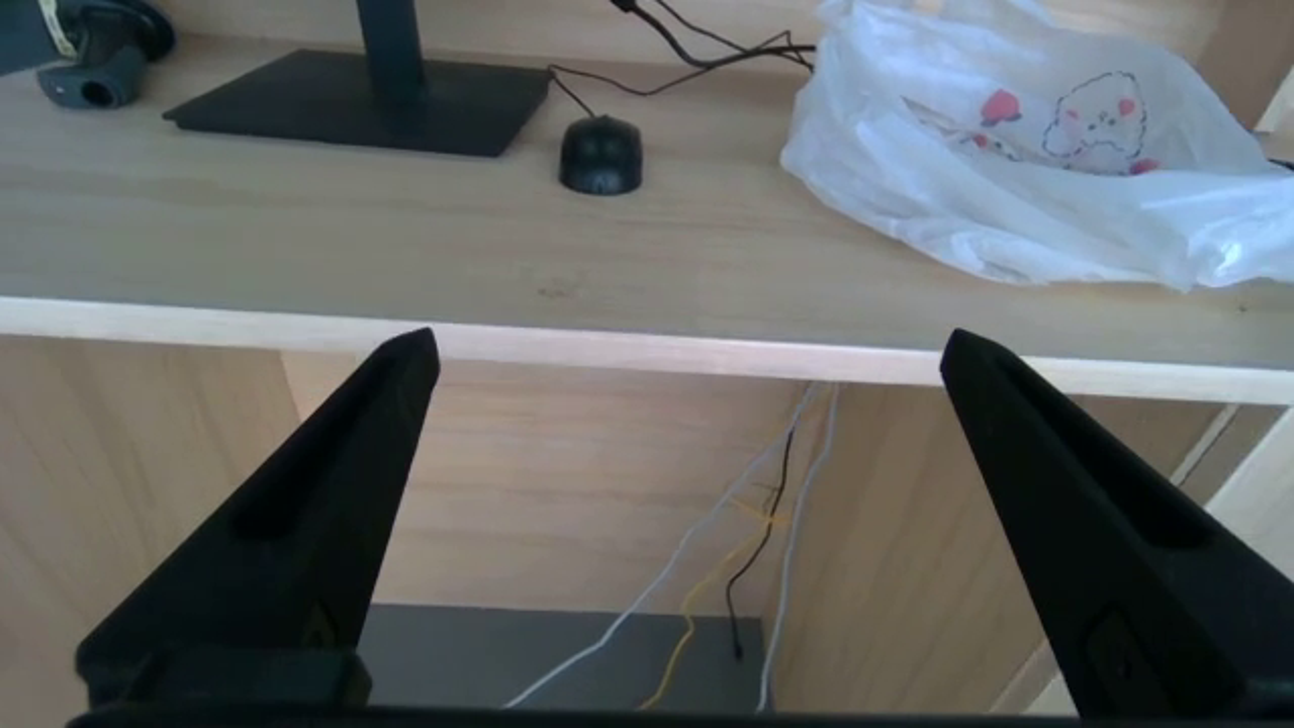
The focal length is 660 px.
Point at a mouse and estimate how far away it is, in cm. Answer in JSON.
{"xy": [603, 140], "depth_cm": 37.5}
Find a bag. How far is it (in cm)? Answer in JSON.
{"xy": [1032, 144], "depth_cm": 46.4}
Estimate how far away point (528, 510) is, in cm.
96.2
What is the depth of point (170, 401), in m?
0.622
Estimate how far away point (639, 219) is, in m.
0.350
